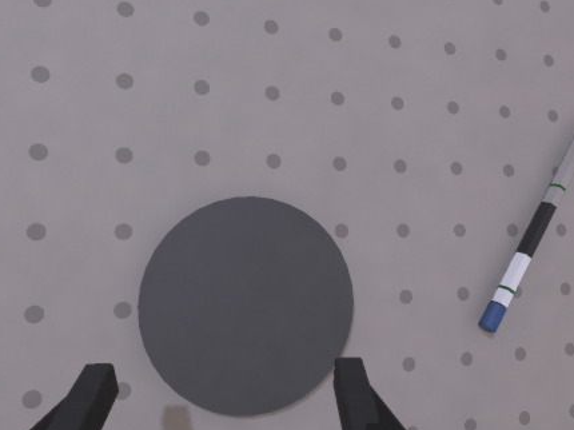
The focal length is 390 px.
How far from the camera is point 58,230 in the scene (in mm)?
147

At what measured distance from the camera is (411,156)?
18.8 centimetres

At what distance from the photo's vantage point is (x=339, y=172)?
17.8 cm

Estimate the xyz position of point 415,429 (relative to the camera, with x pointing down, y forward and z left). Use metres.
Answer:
(0.097, 0.172, -0.059)

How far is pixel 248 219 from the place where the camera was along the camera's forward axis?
16.1 cm

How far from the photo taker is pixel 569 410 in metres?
0.193

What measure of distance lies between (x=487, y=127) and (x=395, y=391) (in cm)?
13.8

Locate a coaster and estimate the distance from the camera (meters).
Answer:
(244,306), 0.157 meters

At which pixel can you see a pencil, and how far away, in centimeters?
[537, 229], 19.2 centimeters

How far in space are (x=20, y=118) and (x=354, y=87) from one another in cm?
14.0

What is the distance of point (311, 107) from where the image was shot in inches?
7.02

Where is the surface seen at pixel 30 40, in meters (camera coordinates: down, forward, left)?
(-0.068, 0.153, 0.100)

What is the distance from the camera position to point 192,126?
164 millimetres

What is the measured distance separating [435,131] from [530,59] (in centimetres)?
7.4

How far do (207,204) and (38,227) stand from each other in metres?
0.064

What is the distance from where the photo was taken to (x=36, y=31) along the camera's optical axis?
0.154 meters
